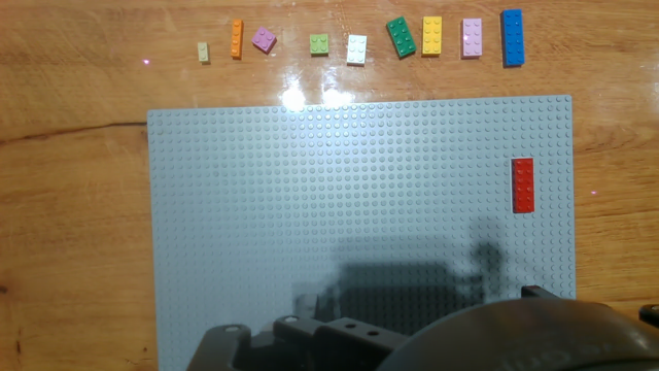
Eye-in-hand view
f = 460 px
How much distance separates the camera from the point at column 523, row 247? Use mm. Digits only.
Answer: 425
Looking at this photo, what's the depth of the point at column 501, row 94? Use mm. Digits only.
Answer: 424
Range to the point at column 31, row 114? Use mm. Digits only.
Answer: 425
